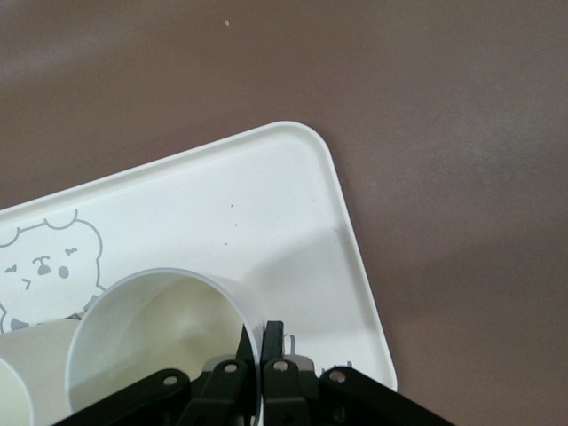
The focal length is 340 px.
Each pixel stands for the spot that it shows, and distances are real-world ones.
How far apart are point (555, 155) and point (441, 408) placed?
0.196 meters

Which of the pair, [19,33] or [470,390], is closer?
[470,390]

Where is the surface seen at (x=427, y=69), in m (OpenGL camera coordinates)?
(0.102, 0.105, -0.247)

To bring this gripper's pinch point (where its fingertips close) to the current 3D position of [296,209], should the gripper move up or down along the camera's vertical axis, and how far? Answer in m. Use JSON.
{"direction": "up", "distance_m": 0.063}

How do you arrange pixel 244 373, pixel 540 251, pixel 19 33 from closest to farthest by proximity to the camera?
pixel 244 373, pixel 540 251, pixel 19 33

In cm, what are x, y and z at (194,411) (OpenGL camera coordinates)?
(-2.4, -5.1, -8.9)

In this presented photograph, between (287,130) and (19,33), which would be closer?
(287,130)

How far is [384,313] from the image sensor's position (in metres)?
0.247

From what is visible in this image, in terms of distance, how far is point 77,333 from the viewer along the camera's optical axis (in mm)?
148

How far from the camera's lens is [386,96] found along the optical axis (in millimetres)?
249

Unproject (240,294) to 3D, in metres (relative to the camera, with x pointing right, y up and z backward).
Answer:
(-0.027, -0.047, -0.202)

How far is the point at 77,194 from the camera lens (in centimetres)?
26.4

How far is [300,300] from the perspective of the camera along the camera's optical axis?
0.249 m

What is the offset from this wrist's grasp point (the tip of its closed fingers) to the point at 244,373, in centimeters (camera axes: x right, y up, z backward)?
(-0.3, 0.6, 4.9)

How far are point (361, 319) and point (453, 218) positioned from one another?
0.318ft

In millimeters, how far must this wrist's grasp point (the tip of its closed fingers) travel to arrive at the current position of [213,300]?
66

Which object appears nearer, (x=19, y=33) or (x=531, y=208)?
(x=531, y=208)

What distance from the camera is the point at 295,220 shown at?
0.250 meters

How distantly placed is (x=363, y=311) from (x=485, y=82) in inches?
7.30

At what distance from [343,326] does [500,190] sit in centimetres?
14.7

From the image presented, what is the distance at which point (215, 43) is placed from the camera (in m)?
0.261

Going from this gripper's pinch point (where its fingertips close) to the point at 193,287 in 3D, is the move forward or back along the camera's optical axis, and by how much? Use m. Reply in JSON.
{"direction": "forward", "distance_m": 0.048}

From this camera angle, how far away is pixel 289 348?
0.249m

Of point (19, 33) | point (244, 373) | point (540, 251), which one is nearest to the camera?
point (244, 373)

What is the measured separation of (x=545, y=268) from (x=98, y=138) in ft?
1.128

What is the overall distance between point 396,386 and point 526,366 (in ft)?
0.304

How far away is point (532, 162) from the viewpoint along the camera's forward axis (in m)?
0.240
